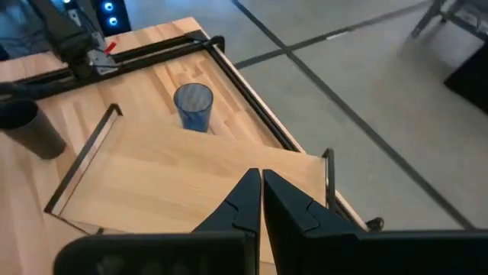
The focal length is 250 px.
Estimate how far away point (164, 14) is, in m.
2.387
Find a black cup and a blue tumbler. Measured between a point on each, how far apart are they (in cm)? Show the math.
Black cup: pixel (48, 142), depth ~ 52.4 cm
Blue tumbler: pixel (194, 95), depth ~ 60.2 cm
Offset across the image ~ 31.6 cm
Depth offset = 60.2 - 52.4 = 7.8 cm
Total distance = sqrt(offset across the image**2 + depth offset**2) = sqrt(31.6**2 + 7.8**2) = 32.5 cm
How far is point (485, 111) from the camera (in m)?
2.086
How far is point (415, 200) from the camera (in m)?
1.566
